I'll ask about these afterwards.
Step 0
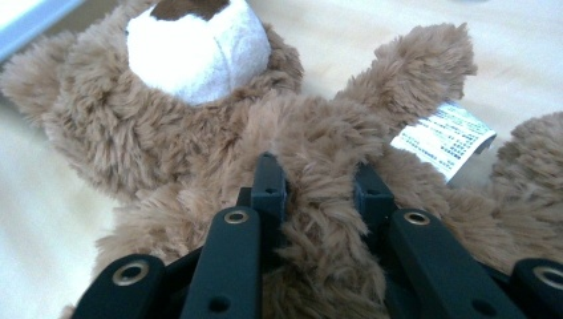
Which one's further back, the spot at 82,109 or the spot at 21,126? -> the spot at 21,126
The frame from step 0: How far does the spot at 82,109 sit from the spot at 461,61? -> ~19.6 cm
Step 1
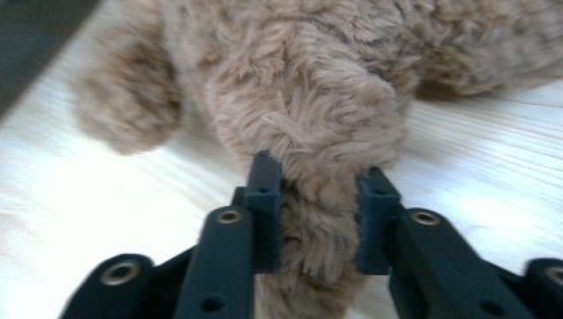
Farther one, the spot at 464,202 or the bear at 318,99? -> the spot at 464,202
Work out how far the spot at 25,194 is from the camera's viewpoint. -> ~19.9 cm
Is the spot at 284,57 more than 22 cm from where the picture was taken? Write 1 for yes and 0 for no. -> 0
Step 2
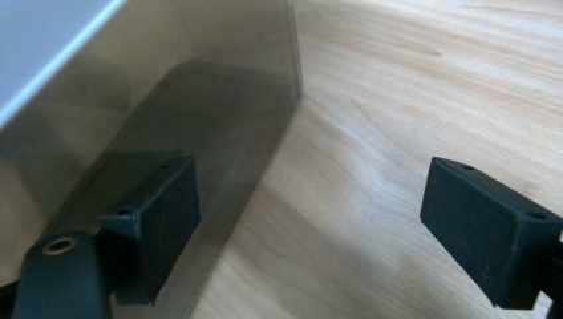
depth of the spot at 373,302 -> ~12.4 cm
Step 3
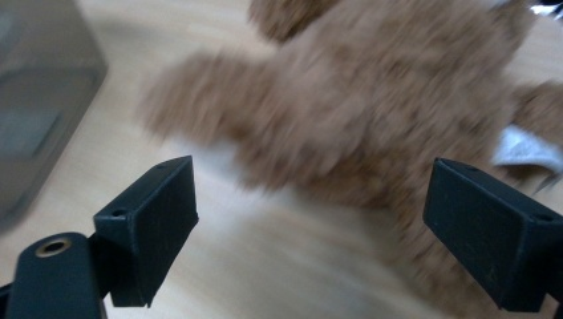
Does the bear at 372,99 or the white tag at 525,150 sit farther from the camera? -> the white tag
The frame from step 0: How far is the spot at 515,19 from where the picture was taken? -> ~25.3 cm
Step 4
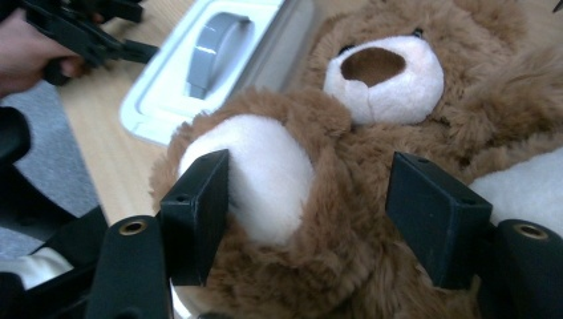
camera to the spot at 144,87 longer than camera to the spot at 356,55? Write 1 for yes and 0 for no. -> 1
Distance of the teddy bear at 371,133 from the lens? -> ~14.9 cm
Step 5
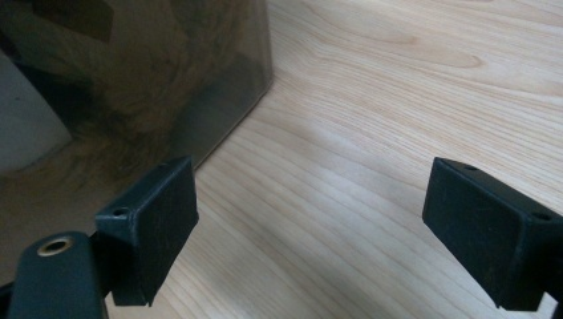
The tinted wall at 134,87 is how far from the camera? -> ~11.4 cm
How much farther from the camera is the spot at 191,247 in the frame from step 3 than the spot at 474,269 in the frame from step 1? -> 13.7 cm
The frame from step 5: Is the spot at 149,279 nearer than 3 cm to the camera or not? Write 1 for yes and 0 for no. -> 0
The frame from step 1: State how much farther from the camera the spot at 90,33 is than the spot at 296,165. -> ~16.9 cm
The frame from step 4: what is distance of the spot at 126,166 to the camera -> ~29.8 cm
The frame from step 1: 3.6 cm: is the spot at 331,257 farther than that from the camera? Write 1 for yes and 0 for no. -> 1
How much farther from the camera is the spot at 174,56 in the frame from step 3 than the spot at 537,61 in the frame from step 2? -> 15.2 cm
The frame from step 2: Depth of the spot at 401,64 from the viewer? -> ~18.4 cm
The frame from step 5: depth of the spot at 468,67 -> ~17.7 cm
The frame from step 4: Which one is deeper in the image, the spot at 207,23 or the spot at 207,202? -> the spot at 207,23
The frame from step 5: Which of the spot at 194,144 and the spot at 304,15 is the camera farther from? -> the spot at 304,15
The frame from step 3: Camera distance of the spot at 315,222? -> ~19.7 cm
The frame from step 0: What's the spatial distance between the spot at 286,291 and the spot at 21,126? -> ~39.6 cm
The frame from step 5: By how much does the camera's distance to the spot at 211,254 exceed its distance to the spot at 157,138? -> ~2.3 cm
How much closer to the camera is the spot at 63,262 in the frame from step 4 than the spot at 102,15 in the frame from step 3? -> 5.5 cm
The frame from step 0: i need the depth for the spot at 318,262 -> ~7.5 cm
